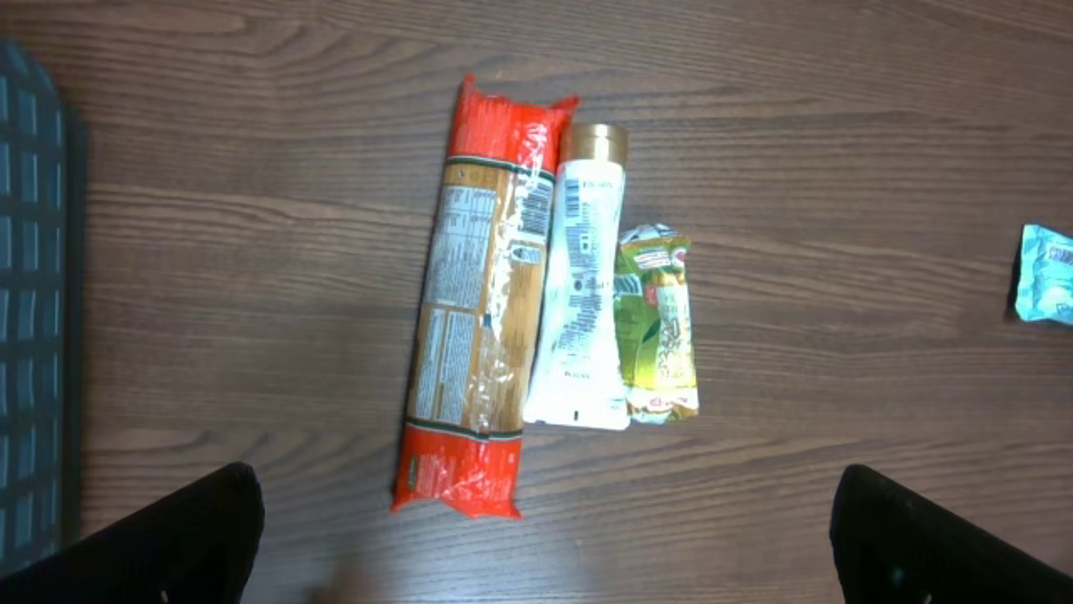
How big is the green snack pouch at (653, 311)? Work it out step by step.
True size ≈ 13.9 cm
Opposite edges: (649, 225), (659, 423)
Apparent size = √((659 − 649)² + (423 − 225)²) = 198 px
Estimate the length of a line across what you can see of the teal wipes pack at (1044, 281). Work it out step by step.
True size ≈ 8.1 cm
Opposite edges: (1043, 320), (1047, 229)
Apparent size = √((1047 − 1043)² + (320 − 229)²) = 91 px
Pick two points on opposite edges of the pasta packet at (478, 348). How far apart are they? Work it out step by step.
True size ≈ 27.5 cm
Opposite edges: (456, 507), (513, 102)
Apparent size = √((513 − 456)² + (507 − 102)²) = 409 px
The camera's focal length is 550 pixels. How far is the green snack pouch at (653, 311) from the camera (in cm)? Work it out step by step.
Depth = focal length × true size / apparent size = 550 × 13.9 / 198 = 38.6 cm
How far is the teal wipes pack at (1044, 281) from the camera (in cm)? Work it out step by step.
Depth = focal length × true size / apparent size = 550 × 8.1 / 91 = 49.0 cm
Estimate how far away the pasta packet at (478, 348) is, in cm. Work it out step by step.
Depth = focal length × true size / apparent size = 550 × 27.5 / 409 = 37.0 cm
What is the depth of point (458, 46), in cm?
39.5
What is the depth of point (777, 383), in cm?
44.4
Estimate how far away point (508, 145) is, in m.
0.363
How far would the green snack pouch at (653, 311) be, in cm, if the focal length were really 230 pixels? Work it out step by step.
Depth = focal length × true size / apparent size = 230 × 13.9 / 198 = 16.1 cm
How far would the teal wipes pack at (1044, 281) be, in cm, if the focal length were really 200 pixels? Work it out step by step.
Depth = focal length × true size / apparent size = 200 × 8.1 / 91 = 17.8 cm
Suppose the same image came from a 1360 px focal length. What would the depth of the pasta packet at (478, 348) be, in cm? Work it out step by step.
Depth = focal length × true size / apparent size = 1360 × 27.5 / 409 = 91.4 cm
